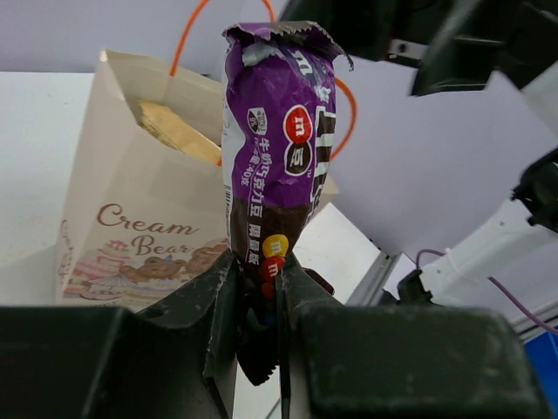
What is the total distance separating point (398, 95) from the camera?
776 millimetres

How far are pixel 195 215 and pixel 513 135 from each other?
2.289ft

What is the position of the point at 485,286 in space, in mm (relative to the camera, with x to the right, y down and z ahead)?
(513, 178, 817)

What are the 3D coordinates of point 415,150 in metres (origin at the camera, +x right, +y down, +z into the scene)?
(0.333, -0.145, 0.793)

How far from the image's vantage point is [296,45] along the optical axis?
0.100m

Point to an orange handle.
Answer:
(183, 37)

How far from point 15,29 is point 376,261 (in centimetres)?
83.5

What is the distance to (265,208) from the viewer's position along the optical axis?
104 mm

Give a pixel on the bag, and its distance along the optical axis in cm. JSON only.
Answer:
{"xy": [132, 219], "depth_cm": 28.7}

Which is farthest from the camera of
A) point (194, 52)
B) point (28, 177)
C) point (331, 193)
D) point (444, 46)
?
point (194, 52)

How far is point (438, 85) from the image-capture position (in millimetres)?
167

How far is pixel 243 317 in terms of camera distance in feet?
0.382

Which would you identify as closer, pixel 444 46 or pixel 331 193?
pixel 444 46

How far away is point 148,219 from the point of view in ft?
0.953

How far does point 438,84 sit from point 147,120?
0.259 m

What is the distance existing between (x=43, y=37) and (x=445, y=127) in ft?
2.674

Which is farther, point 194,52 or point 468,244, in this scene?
point 194,52

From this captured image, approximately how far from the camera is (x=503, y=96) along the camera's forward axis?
676 mm

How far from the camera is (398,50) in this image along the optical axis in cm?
22.9
